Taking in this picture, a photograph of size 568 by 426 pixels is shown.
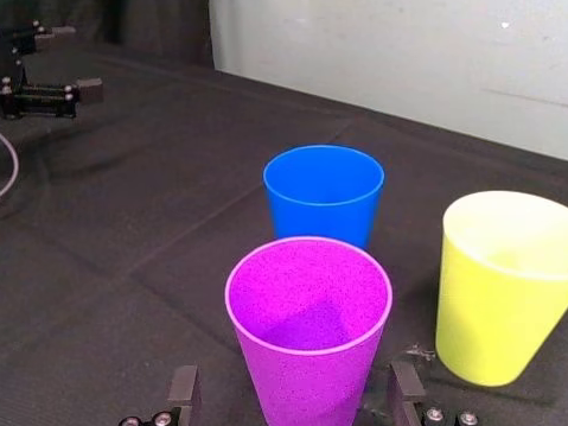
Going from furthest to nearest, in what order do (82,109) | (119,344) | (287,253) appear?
1. (82,109)
2. (119,344)
3. (287,253)

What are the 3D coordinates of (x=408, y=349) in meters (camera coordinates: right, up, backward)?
(0.068, -0.075, -0.254)

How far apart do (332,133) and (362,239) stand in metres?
0.25

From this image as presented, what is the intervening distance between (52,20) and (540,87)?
2.478ft

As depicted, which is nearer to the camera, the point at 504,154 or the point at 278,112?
the point at 504,154

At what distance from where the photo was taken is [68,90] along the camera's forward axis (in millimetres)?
350

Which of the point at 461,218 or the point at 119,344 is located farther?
the point at 119,344

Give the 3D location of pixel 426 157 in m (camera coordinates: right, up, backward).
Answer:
(0.130, 0.051, -0.435)

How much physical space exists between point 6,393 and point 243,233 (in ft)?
0.59

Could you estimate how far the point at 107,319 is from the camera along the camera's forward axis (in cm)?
27.5

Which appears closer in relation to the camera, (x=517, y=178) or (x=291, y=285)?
(x=291, y=285)

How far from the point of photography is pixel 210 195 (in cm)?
39.0

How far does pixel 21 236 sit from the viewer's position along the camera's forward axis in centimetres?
34.7

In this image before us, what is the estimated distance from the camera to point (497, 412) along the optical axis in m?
0.22

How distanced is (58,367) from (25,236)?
141mm

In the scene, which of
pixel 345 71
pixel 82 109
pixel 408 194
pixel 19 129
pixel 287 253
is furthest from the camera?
pixel 345 71

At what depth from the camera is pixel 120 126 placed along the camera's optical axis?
51.5 cm

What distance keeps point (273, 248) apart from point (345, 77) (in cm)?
70.7

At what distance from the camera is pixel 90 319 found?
0.902 ft

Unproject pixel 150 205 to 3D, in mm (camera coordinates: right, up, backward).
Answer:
(-110, 6, -379)

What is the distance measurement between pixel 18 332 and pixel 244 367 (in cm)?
13.9

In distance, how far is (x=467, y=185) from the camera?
39.5 centimetres

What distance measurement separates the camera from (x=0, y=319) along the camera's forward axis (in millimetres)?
276
